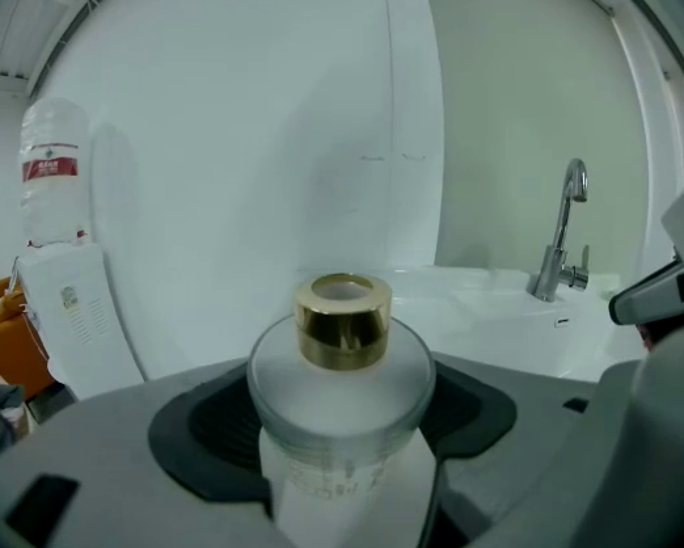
Query: Find the distance between the point at (324,248) and the camera. (in centimetres) Tell me briefly.
Result: Roughly 37.4 cm from the viewpoint.
Query: What is the distance between the camera and the point at (405,88)? (in centimetres) Answer in a sentence.
Result: I'd say 26.8 cm.
Query: Does the point at (184,366) appear closer to the camera than the point at (275,186) in this picture?
Result: No
